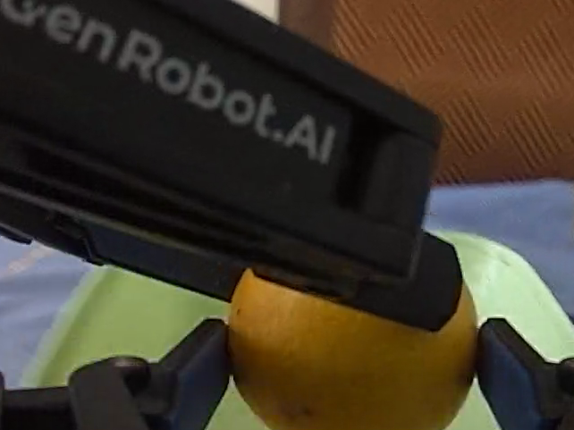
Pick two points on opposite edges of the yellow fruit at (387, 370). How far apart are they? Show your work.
Physical size ≈ 4.6 cm
Edge pixels: (231, 358), (473, 377)
Size in pixels = √((473 - 231)² + (377 - 358)²) = 243 px
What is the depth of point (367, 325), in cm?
11.2
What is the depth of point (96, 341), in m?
0.21
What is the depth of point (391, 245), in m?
0.07
